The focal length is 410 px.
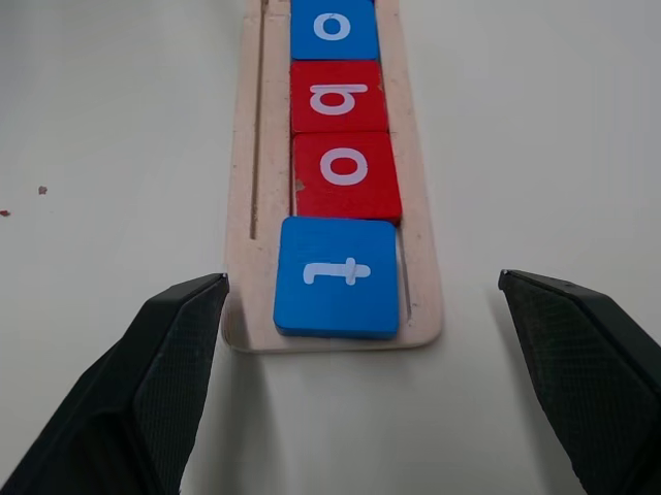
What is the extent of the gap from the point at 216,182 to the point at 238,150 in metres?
0.014

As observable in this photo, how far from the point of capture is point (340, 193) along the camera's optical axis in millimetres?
128

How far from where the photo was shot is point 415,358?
120 mm

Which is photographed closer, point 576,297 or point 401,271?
point 576,297

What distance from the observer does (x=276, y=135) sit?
14.7cm

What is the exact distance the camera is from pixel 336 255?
0.369 ft

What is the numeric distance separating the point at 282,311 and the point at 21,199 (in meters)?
0.104

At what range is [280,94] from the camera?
0.153m

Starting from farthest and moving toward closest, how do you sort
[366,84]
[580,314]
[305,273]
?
[366,84] → [305,273] → [580,314]

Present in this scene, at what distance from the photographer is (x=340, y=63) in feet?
0.495

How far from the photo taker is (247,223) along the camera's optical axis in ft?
0.442

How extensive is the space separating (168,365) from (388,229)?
7.1cm

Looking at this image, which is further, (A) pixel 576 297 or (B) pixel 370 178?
(B) pixel 370 178

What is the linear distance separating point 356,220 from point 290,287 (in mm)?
28

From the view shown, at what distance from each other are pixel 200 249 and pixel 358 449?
77 millimetres

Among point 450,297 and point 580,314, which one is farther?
point 450,297

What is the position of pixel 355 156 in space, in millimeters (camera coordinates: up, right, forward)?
(30, 10, 135)

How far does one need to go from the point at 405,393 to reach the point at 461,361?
0.064 ft

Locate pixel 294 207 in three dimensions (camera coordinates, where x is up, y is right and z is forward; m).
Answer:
(0.013, -0.010, 0.136)

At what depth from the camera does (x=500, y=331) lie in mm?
125

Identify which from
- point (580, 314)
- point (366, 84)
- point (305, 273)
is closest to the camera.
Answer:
point (580, 314)

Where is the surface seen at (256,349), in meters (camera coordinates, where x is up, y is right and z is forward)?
(-0.030, -0.020, 0.118)

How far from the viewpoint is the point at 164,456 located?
0.065 m
